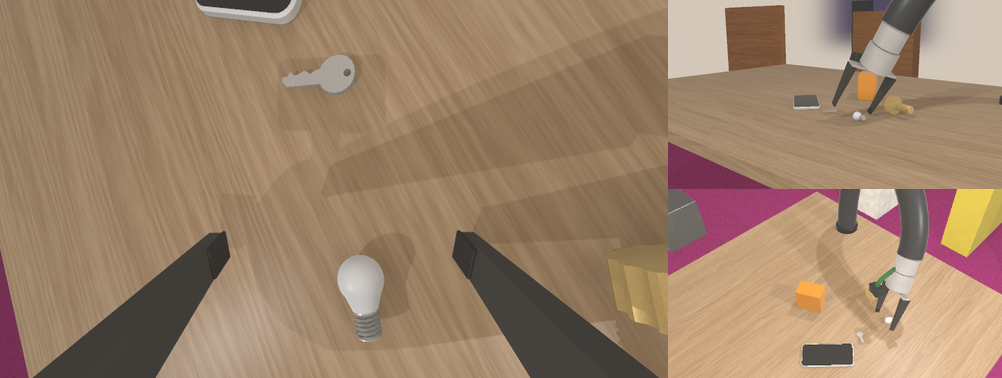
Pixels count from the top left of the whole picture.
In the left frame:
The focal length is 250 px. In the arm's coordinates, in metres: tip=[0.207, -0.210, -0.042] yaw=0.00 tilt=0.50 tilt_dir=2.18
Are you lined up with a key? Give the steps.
Key: at (326, 77)
Going straight down, the gripper lands at: (354, 234)
Offset right in the picture ≈ -0.013 m
Offset up in the picture ≈ 0.083 m
Picture right, in the arm's axes = (cos(yaw), sin(yaw)) = (cos(0.00), sin(0.00)) = (1.000, 0.000)
Picture up, in the arm's axes = (-sin(yaw), cos(yaw)) = (0.000, 1.000)
Move = offset right × picture right + offset up × picture up = -0.013 × (1.000, 0.000) + 0.083 × (0.000, 1.000) = (-0.013, 0.083) m
Goal = tip + move = (0.207, -0.210) + (-0.013, 0.083) = (0.194, -0.127) m
Distance to move = √((-0.013)² + 0.083²) = 0.084 m
Lined up (within 0.02 m)? 0.084 ≥ 0.02, so no
